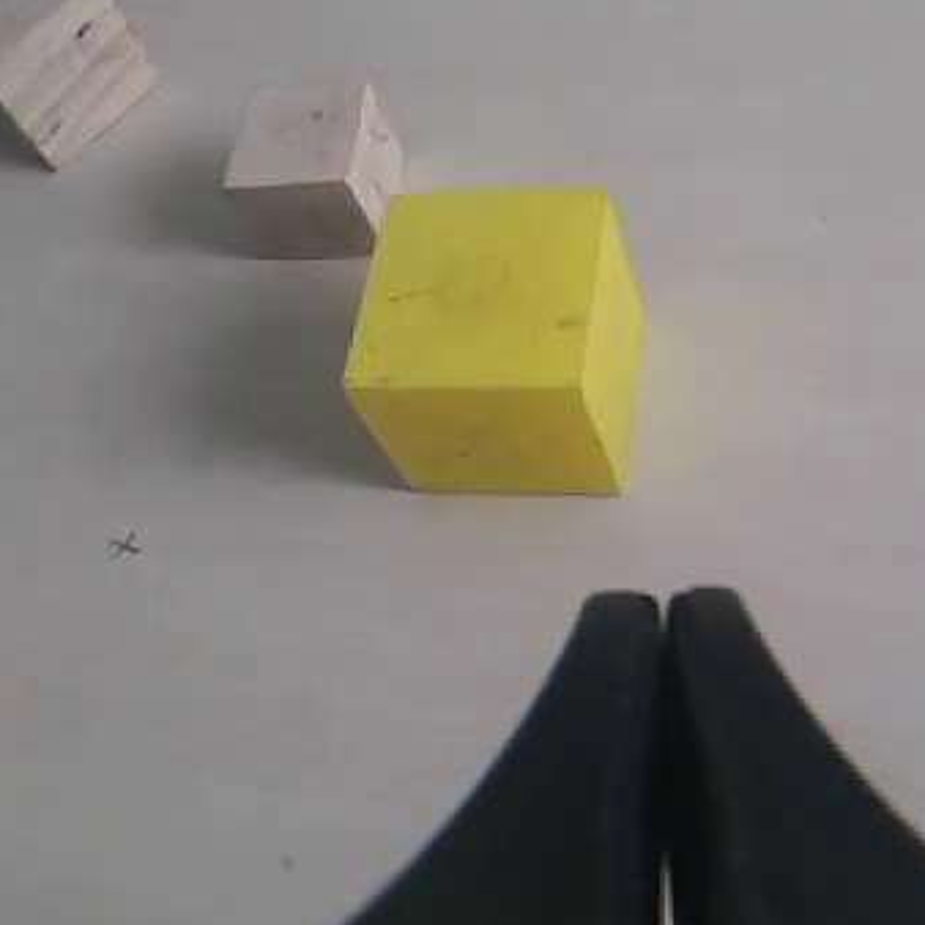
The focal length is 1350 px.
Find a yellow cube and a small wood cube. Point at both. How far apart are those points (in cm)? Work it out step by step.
Yellow cube: pixel (502, 316), depth ≈ 33.2 cm
Small wood cube: pixel (28, 28), depth ≈ 43.9 cm
Offset in the image plane ≈ 18.8 cm
Depth offset = 43.9 − 33.2 = 10.7 cm
Straight-line distance = √(offset in the image plane² + depth offset²) = √(18.8² + 10.7²) = 21.6 cm
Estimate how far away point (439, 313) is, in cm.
33.5
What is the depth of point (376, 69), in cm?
47.3
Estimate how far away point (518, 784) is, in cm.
8.5
